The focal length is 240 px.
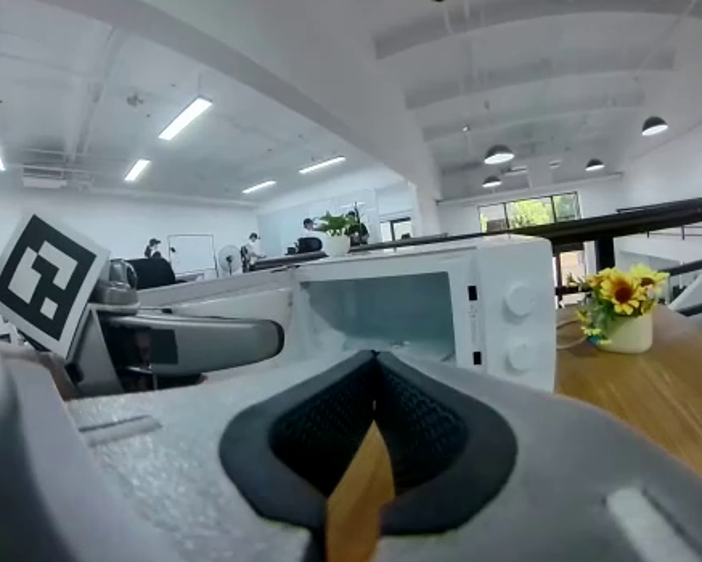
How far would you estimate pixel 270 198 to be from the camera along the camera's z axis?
5.94 metres

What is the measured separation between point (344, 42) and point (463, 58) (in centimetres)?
189.6

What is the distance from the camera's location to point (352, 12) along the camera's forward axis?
1.72 m

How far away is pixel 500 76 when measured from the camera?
102.37 inches

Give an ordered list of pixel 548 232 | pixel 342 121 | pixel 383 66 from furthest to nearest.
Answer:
pixel 383 66, pixel 342 121, pixel 548 232

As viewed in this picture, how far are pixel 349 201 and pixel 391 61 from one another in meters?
3.03

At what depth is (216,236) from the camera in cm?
584.5

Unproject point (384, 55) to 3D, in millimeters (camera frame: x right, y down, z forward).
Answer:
(377, -2955, 2356)

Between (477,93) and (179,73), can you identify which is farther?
(477,93)

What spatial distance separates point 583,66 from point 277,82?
4810mm

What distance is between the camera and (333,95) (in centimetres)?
177.5

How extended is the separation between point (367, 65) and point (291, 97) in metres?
1.71

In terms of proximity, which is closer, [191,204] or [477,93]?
[477,93]

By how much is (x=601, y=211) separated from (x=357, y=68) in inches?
244.56

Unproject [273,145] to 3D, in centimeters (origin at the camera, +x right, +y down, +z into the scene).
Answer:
(-160.3, -263.6, 430.9)

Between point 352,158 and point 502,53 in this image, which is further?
point 352,158

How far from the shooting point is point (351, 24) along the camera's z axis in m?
1.88

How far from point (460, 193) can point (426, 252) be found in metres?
5.94

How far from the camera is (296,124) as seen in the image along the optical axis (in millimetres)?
3724

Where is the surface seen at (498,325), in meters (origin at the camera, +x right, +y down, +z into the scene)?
(0.193, 0.065, 0.291)

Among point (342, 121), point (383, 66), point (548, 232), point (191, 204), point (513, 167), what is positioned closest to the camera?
point (548, 232)

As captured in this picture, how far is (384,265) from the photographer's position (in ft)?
1.26

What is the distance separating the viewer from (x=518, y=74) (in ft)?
8.08
